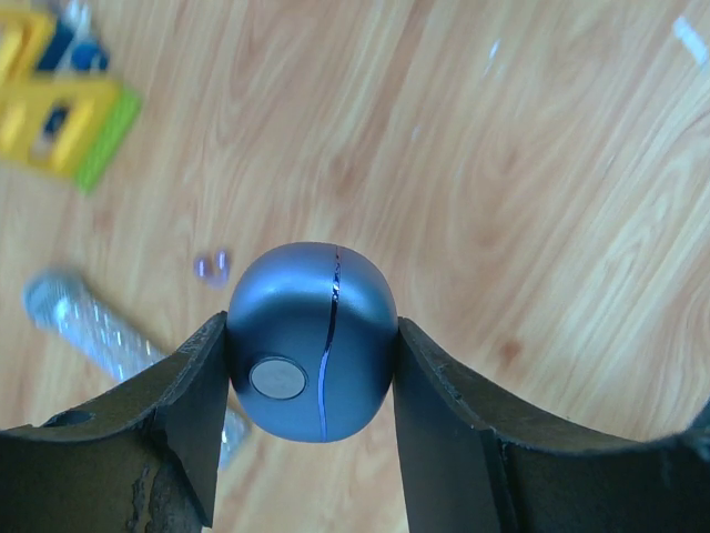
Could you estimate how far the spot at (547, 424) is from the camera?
I'd say 7.5 centimeters.
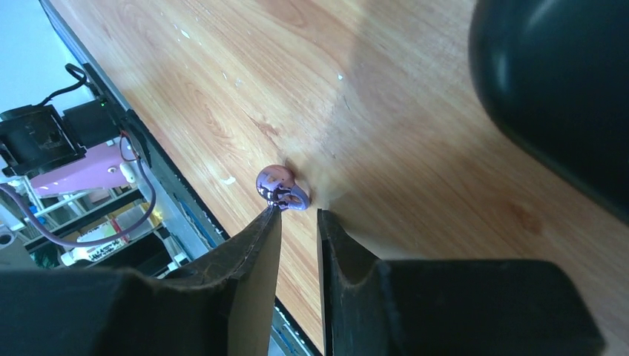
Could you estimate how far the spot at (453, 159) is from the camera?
I'd say 8.3 centimeters.
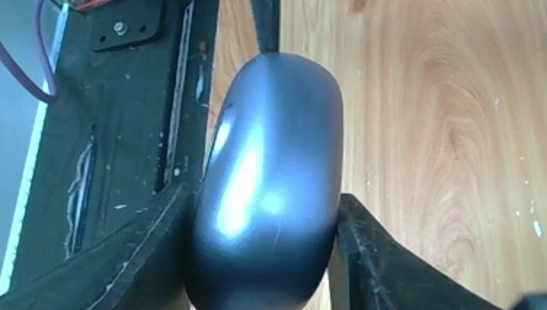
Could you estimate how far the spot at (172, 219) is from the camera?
I'd say 12.7 centimeters.
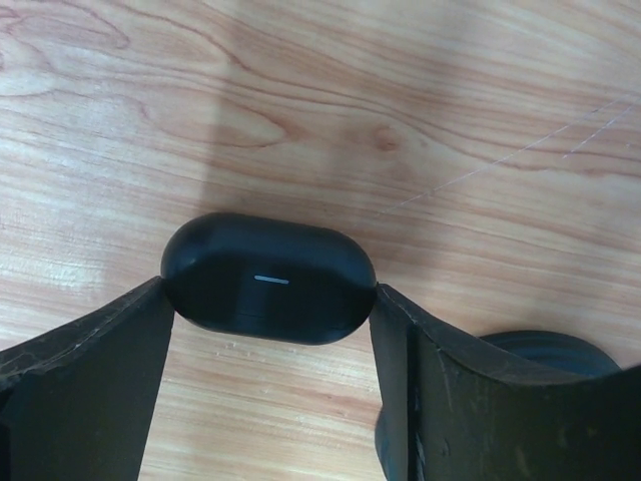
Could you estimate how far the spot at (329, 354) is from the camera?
I'd say 17.4 centimeters.
